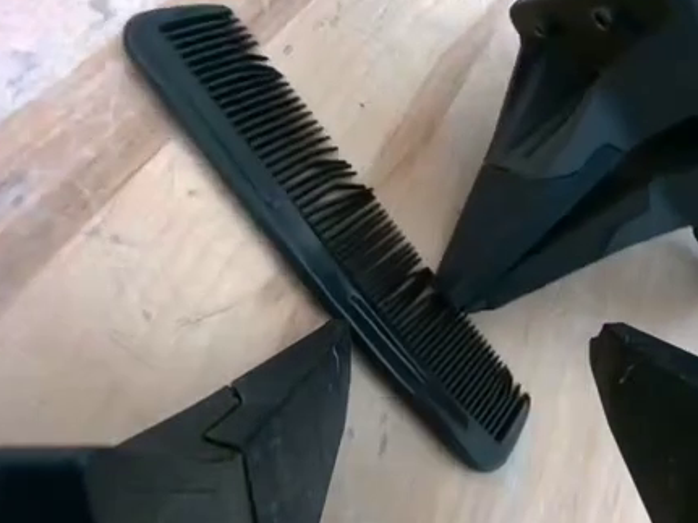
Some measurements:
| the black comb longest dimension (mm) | 127 |
